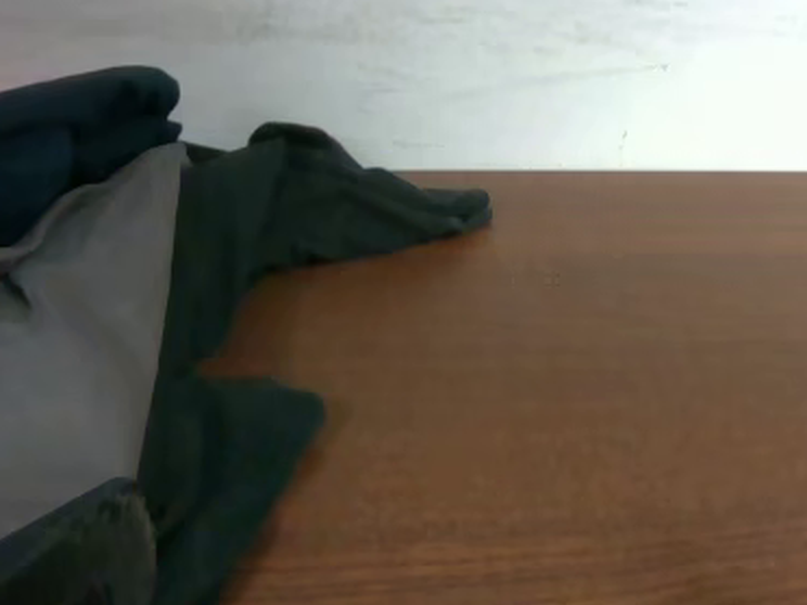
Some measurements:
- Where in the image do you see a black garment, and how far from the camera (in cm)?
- (326,198), 45.8 cm
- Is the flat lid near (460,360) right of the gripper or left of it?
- I can't answer that: there isn't a flat lid in the photo.
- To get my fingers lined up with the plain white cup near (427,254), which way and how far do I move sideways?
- I can't tell, because I don't see any plain white cup.
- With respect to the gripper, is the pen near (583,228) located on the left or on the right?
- I can't spot any pen.
